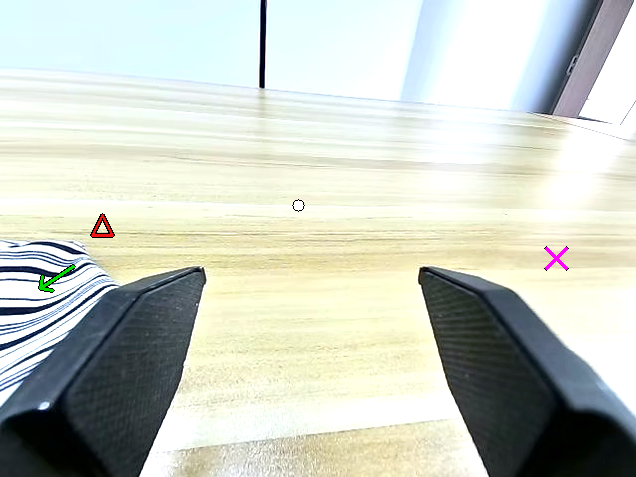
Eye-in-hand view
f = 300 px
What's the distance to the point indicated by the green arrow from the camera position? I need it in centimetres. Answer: roughly 13.3 cm
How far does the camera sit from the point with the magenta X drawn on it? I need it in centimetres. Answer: roughly 20.9 cm
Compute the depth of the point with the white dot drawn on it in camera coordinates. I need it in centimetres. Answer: roughly 23.2 cm
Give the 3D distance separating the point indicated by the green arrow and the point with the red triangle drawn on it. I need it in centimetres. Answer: roughly 6.1 cm
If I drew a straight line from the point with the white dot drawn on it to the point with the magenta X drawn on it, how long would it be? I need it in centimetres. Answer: roughly 18.7 cm
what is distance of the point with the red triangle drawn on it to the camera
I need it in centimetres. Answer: roughly 18.4 cm
